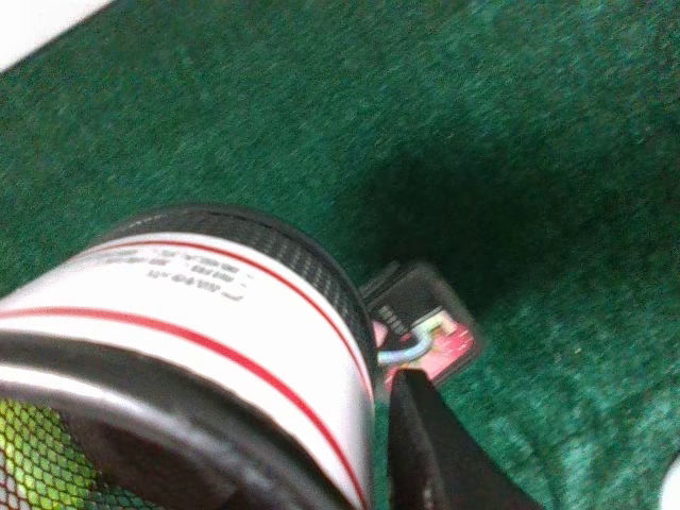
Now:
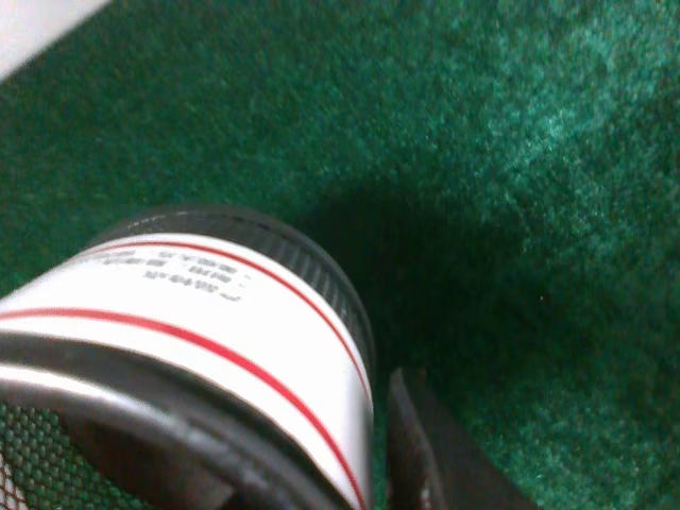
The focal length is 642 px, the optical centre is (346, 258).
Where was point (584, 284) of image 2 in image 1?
out of view
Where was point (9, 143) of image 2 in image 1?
out of view
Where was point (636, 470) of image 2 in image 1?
out of view
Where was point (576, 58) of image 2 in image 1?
out of view
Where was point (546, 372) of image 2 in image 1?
out of view
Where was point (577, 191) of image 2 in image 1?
out of view
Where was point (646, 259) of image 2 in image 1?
out of view
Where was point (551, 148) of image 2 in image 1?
out of view
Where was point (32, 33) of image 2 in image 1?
out of view
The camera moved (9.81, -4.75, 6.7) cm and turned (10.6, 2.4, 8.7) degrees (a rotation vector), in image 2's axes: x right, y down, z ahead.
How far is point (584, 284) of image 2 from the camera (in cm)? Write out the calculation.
Match in image 1: out of view, so can't triangulate
Depth ≈ 25.4 cm
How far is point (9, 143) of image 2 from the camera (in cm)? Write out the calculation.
Match in image 1: out of view, so can't triangulate
Depth ≈ 25.5 cm
